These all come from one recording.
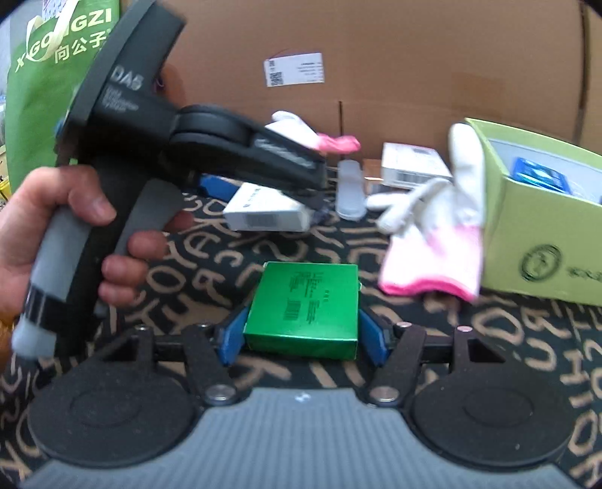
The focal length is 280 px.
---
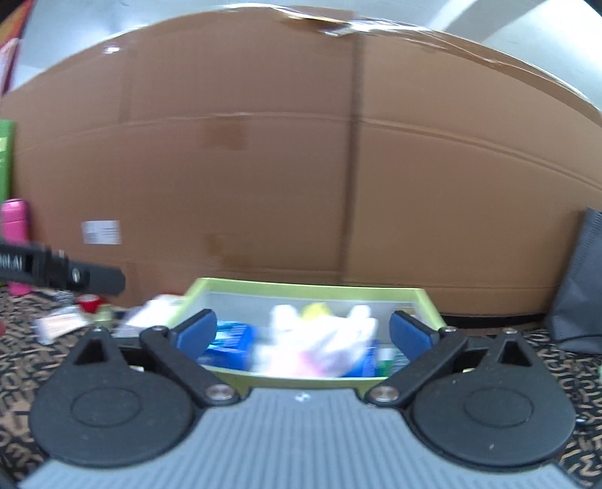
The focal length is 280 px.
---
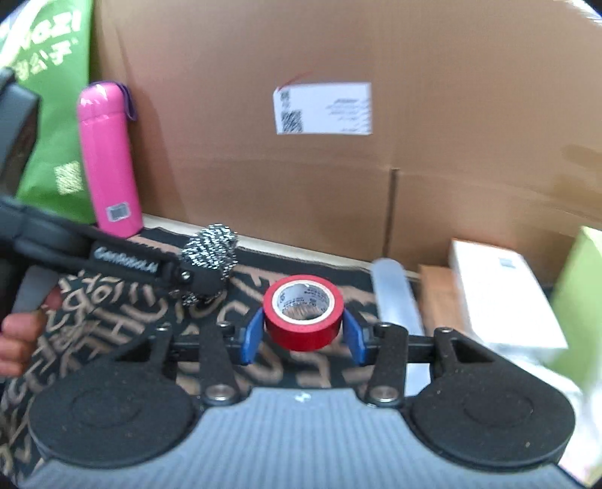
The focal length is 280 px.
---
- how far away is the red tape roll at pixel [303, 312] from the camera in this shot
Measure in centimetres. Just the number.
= 13.9
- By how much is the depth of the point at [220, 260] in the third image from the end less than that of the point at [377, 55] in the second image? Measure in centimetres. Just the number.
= 8.1
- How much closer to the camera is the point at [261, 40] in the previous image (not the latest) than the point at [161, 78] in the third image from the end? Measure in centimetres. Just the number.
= 7.1
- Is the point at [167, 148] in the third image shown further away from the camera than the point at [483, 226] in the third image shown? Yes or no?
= yes
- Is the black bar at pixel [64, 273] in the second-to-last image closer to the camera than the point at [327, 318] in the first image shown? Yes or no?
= no
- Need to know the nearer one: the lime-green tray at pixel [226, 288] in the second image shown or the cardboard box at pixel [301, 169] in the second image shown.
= lime-green tray
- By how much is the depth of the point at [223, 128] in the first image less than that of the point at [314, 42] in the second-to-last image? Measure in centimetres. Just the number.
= 19.4
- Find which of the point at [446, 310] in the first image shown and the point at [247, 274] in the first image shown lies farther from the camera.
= point at [247, 274] in the first image shown
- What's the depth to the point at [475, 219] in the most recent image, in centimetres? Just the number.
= 20.1
